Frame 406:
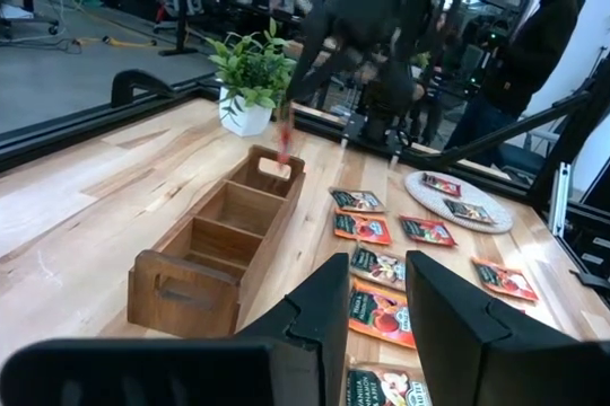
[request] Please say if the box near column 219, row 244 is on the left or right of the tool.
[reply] left
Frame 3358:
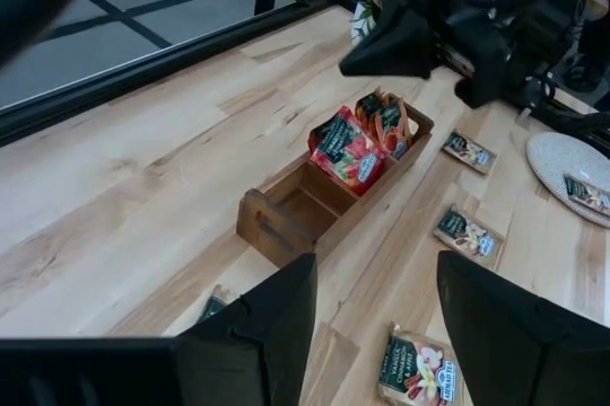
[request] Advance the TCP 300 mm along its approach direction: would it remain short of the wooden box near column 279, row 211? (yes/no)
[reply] no
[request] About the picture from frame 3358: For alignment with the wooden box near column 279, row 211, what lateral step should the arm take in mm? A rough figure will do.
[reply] 64 mm to the left
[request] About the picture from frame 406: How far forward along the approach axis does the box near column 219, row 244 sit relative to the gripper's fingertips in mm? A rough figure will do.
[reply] 204 mm
